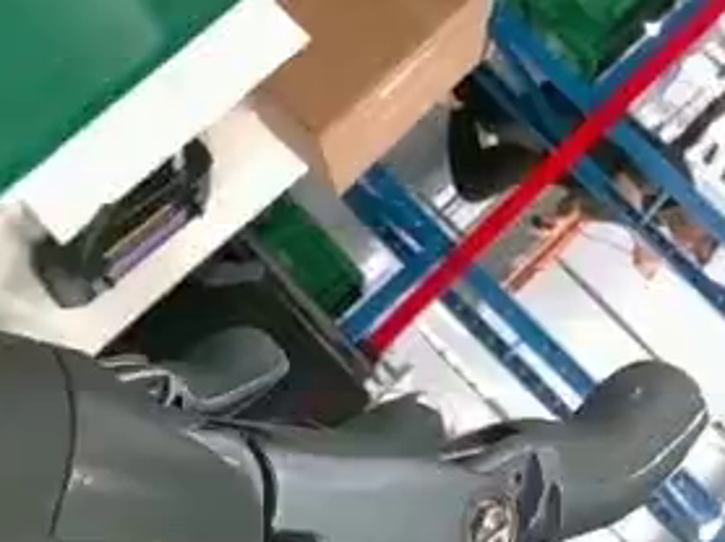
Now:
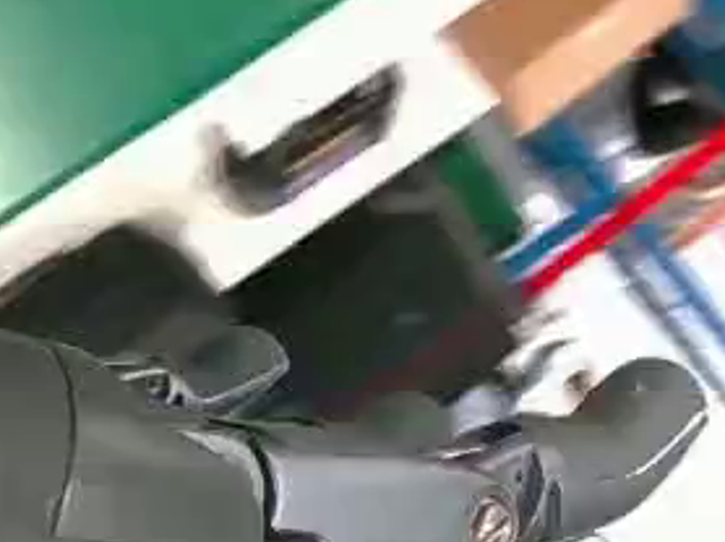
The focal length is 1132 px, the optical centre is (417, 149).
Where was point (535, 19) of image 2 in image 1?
[339, 78]
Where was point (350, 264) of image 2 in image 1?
[189, 344]
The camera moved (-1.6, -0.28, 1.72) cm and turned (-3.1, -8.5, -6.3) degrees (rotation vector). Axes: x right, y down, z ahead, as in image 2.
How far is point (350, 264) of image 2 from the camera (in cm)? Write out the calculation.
In image 1: (189, 344)
Lens distortion: small
With the camera's turn undone = (189, 344) rotated by (3.1, 8.5, 6.3) degrees = (345, 262)
Shift in x = 345 - 350 = -5 px, too small to triangulate
Depth ≈ 222.0 cm
